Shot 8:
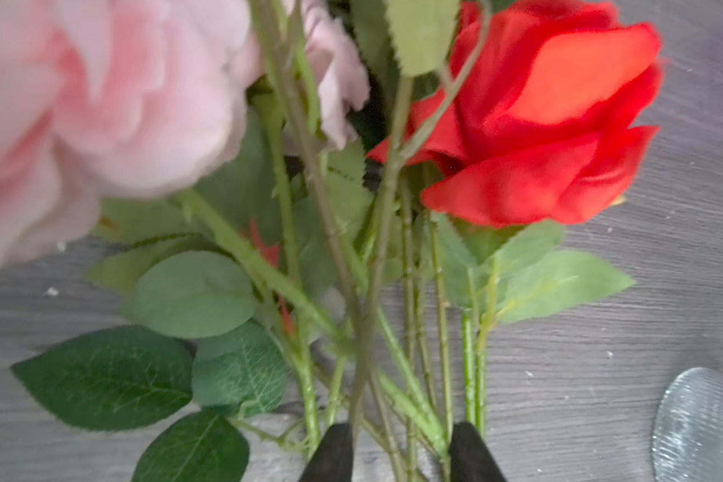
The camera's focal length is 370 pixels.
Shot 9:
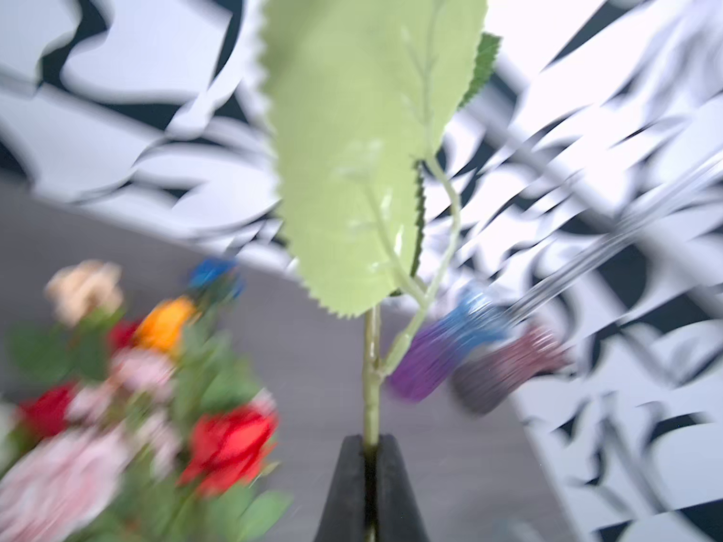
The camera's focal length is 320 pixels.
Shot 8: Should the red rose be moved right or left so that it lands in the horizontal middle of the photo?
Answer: left
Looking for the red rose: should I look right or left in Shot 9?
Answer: left
